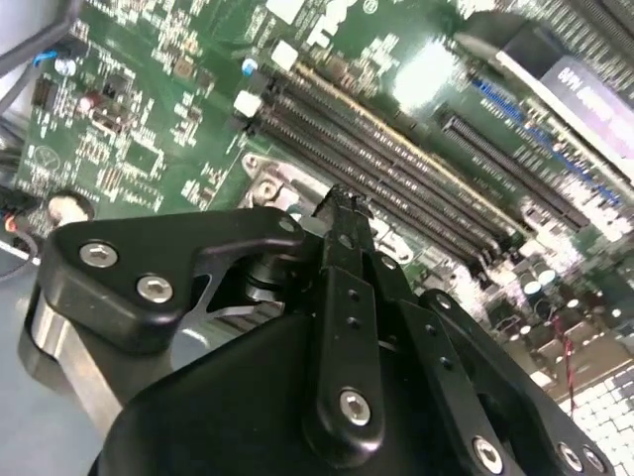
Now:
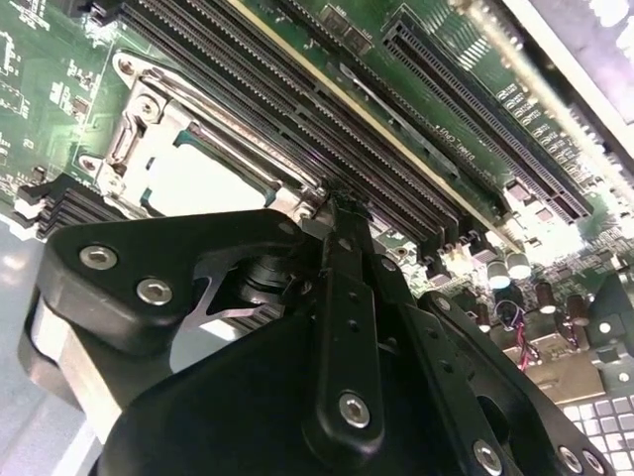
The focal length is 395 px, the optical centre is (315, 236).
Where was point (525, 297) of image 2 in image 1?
[551, 299]
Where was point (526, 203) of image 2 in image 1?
[542, 224]
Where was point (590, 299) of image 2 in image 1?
[599, 294]
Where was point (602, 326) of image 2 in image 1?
[614, 312]
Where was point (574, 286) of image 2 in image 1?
[585, 283]
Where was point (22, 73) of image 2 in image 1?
[163, 177]
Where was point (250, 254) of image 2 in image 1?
on the gripper
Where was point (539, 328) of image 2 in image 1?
[569, 321]
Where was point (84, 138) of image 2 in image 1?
hidden
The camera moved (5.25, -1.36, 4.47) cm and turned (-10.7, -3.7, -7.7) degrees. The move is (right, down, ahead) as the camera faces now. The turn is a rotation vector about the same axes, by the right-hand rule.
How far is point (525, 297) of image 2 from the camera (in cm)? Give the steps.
In image 1: (551, 299)
Lens distortion: small
Without the rotation = (551, 299) rotated by (10.7, 3.7, 7.7) degrees = (576, 259)
Shift in x = 576 - 525 = 51 px
Pixels from centre = 576 - 315 = 261 px
Depth = (focal length * move right - pixels from centre * move ahead) / shift = (395 * 5.25 - 261 * 4.47) / 51 = (2073.75 - 1166.67) / 51 = 907.08 / 51 = 17.8 cm
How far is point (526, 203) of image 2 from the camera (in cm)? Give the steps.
In image 1: (542, 224)
Lens distortion: small
Without the rotation = (542, 224) rotated by (10.7, 3.7, 7.7) degrees = (586, 182)
Shift in x = 586 - 526 = 60 px
Pixels from centre = 586 - 315 = 271 px
Depth = (focal length * move right - pixels from centre * move ahead) / shift = (395 * 5.25 - 271 * 4.47) / 60 = (2073.75 - 1211.37) / 60 = 862.38 / 60 = 14.4 cm
